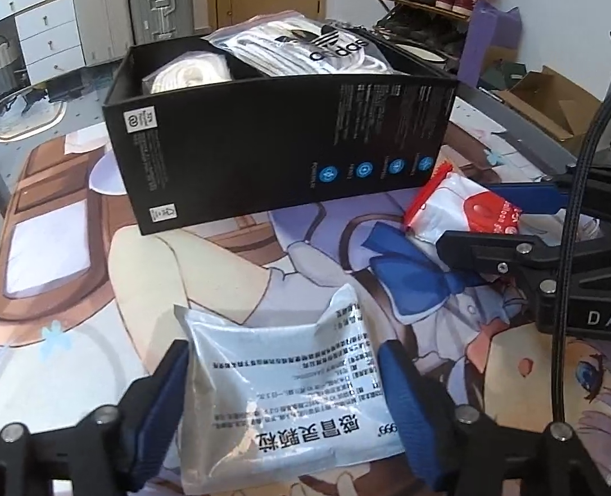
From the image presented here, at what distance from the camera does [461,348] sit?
0.445 feet

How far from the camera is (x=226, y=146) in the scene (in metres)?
0.148

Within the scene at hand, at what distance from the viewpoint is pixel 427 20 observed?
147.4 centimetres

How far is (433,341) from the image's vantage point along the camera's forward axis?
13.8 cm

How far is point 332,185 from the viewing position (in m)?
0.188

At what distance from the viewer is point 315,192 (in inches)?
7.36

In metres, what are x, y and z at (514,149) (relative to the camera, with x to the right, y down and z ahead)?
(0.199, -0.094, 0.275)

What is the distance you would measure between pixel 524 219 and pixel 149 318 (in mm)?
232

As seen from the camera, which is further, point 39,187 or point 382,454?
point 39,187

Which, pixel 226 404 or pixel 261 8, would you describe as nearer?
pixel 226 404

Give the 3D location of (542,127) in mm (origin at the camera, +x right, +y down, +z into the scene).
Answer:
(839, -427, 951)

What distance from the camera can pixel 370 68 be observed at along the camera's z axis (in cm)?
17.4

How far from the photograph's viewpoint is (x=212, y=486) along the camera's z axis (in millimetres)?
90

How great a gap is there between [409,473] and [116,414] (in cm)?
9.7

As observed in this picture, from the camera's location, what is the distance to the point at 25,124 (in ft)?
4.050

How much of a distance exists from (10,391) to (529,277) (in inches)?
8.78

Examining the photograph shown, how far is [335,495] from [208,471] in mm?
43

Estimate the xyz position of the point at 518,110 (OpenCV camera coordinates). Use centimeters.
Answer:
(79.1, -50.7, 102.6)

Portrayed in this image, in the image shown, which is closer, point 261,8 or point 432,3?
point 432,3

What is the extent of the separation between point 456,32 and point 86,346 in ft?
6.141

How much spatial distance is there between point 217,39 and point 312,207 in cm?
13.0

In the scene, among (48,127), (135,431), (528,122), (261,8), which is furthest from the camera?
(261,8)

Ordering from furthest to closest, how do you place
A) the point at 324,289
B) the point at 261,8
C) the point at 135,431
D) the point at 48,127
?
the point at 261,8 → the point at 48,127 → the point at 324,289 → the point at 135,431
